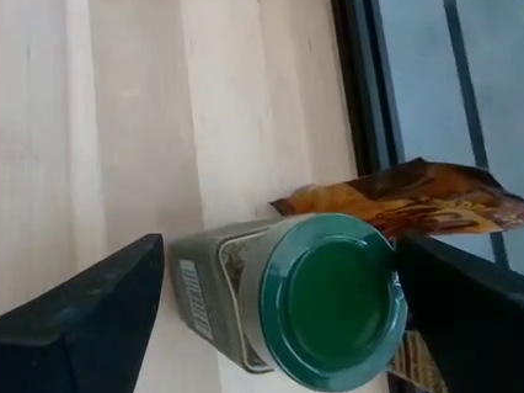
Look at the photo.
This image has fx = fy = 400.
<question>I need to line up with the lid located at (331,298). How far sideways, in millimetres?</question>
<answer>12 mm right.</answer>
